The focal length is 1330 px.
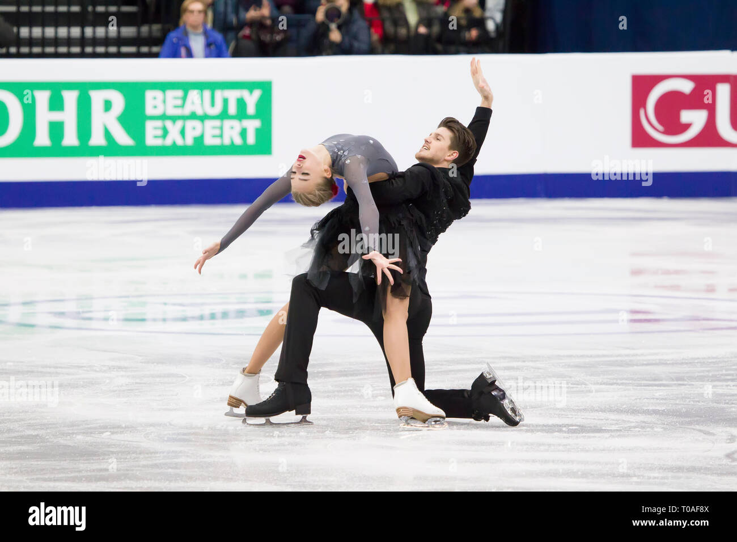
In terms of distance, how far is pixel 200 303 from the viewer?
771 cm

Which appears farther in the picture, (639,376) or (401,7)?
(401,7)

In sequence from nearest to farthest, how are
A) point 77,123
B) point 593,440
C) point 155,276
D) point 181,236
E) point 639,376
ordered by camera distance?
point 593,440, point 639,376, point 155,276, point 181,236, point 77,123

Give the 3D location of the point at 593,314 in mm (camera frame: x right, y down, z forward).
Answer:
(1230, 237, 7301)

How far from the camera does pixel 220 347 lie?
6383 mm

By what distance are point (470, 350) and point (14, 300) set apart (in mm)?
2944

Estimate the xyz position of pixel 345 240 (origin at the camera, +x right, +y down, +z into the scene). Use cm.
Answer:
(-8, -11, 486)

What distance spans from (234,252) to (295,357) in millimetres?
5372

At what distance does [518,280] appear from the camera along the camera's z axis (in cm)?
855

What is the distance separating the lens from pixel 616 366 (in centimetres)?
594

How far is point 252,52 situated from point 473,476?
32.5 ft

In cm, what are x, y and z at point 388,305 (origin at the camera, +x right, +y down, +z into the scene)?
(7, 12, 479)

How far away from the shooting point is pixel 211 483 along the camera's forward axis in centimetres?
399

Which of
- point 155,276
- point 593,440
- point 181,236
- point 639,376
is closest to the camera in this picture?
point 593,440

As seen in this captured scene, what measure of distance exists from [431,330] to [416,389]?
2.11 meters

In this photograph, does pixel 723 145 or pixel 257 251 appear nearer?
pixel 257 251

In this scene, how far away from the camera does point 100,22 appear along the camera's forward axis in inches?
571

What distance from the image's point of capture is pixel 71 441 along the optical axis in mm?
4594

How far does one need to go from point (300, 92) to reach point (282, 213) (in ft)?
4.34

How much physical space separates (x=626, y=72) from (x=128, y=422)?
391 inches

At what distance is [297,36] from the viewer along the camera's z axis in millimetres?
13859

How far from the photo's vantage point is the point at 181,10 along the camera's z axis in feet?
43.3

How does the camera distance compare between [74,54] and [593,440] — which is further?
[74,54]
